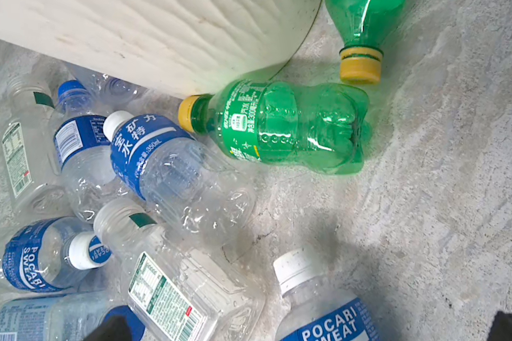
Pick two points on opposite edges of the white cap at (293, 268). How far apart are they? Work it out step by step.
Real size ≈ 3.0 cm
Edge pixels: (276, 277), (318, 256)
Size in pixels = √((318 - 276)² + (277 - 256)²) = 47 px
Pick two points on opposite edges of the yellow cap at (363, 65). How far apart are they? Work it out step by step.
Real size ≈ 2.9 cm
Edge pixels: (340, 64), (381, 67)
Size in pixels = √((381 - 340)² + (67 - 64)²) = 41 px
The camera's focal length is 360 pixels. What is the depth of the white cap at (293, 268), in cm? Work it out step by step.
Distance from the camera = focal length · real size / size in pixels = 360 · 3.0 / 47 = 23.0 cm
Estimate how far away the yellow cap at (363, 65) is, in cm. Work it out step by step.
Distance from the camera = focal length · real size / size in pixels = 360 · 2.9 / 41 = 25.5 cm
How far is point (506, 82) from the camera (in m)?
0.250
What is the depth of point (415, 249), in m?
0.251
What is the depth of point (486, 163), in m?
0.244
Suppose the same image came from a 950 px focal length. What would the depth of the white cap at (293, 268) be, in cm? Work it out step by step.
Distance from the camera = focal length · real size / size in pixels = 950 · 3.0 / 47 = 60.6 cm
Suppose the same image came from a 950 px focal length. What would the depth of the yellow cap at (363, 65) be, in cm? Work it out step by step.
Distance from the camera = focal length · real size / size in pixels = 950 · 2.9 / 41 = 67.2 cm
